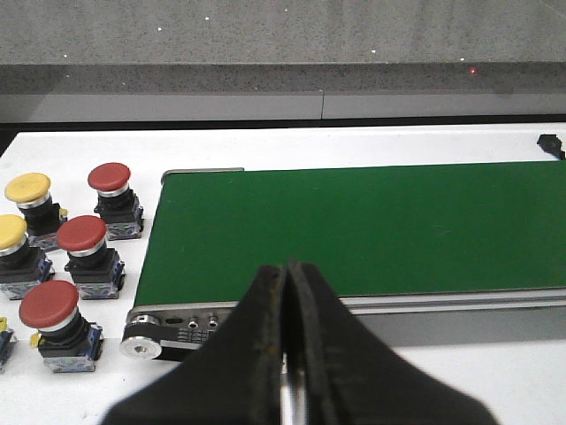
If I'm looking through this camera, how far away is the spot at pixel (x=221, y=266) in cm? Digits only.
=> 33.3
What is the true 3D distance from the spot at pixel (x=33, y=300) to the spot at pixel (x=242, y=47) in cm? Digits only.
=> 39.6
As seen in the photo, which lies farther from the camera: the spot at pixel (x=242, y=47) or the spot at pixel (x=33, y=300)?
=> spot at pixel (x=242, y=47)
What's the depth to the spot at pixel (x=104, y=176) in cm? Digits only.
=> 40.4
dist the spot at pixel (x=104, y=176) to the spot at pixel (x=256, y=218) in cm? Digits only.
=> 15.1
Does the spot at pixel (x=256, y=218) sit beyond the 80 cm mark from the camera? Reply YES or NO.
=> NO
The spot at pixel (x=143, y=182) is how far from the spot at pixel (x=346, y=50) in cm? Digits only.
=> 30.4
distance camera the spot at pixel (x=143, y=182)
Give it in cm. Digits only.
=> 51.3
